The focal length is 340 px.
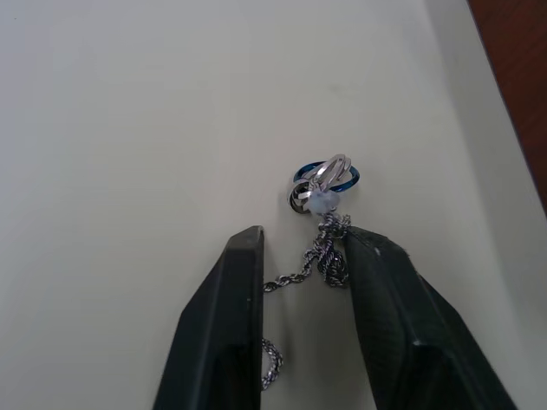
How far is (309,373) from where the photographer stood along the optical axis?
0.090m

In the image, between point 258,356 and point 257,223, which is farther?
point 257,223

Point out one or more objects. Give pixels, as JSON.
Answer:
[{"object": "thin silver chain", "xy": [320, 249]}]

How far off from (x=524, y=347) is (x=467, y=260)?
0.090 feet

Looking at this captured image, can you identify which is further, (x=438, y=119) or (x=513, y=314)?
(x=438, y=119)

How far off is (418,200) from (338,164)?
36 millimetres

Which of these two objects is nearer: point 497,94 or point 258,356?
point 258,356

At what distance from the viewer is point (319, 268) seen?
10.2 centimetres

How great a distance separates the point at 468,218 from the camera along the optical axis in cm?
11.4

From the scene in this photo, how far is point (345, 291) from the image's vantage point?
0.100 m

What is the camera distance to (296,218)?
0.363 ft

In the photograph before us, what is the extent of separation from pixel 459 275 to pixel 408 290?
50 millimetres

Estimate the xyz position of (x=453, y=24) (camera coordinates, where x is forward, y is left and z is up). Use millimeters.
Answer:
(160, -86, 86)

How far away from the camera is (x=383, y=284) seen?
0.068 meters

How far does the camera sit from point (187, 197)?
0.375 feet

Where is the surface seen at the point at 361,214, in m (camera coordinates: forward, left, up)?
(0.111, -0.029, -0.003)

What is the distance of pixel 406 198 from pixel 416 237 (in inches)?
0.55

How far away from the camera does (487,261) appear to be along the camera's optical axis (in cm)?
10.7
